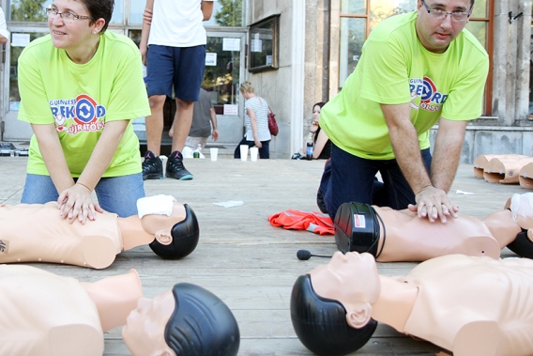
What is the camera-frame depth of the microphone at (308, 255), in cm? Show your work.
Edges: (297, 258), (331, 255)
Actual size parallel to the image plane ≈ 12.8 cm
Size in the image = √((331 − 297)² + (258 − 255)²) = 34 px
Focal length ≈ 630 px
Depth = focal length × actual size / size in the image = 630 × 12.8 / 34 = 237.2 cm
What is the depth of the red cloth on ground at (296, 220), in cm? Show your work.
Edges: (267, 216), (333, 228)
Actual size parallel to the image plane ≈ 32.6 cm
Size in the image = √((333 − 267)² + (228 − 216)²) = 67 px
Depth = focal length × actual size / size in the image = 630 × 32.6 / 67 = 306.5 cm
